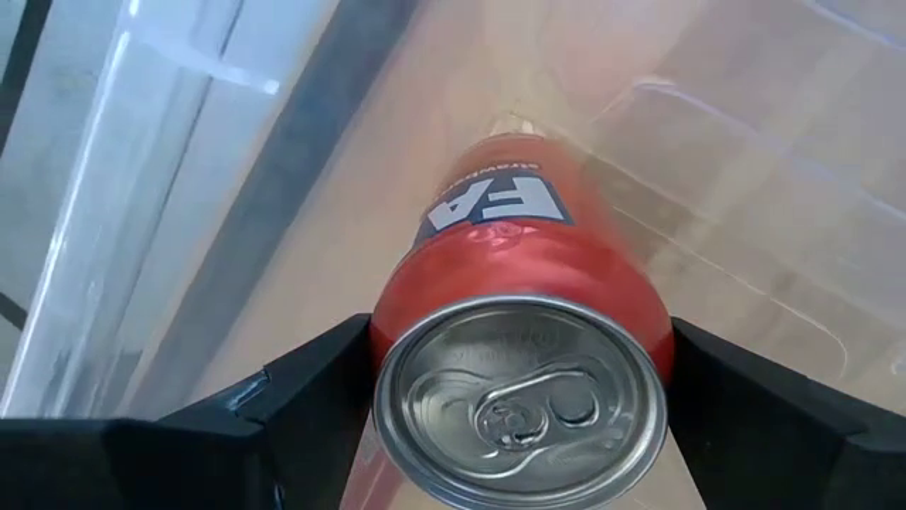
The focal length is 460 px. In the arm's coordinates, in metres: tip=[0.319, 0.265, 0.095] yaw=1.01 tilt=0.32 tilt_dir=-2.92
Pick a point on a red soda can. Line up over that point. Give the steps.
Red soda can: at (524, 284)
Going straight down, the gripper lands at: (499, 339)
Error right in the image ≈ 0.009 m
Error up in the image ≈ 0.018 m
Image right, in the arm's axes = (cos(yaw), sin(yaw)) = (cos(1.01), sin(1.01)) = (0.532, 0.847)
Image up, in the arm's axes = (-sin(yaw), cos(yaw)) = (-0.847, 0.532)
Move = error right * image right + error up * image up = 0.009 * (0.532, 0.847) + 0.018 * (-0.847, 0.532) = (-0.010, 0.017) m
New position = tip + move = (0.319, 0.265) + (-0.010, 0.017) = (0.309, 0.282) m
Distance to move = sqrt((-0.010)^2 + 0.017^2) = 0.01972 m
Lined up before moving (within 0.02 m)? 0.01972 < 0.02, so yes
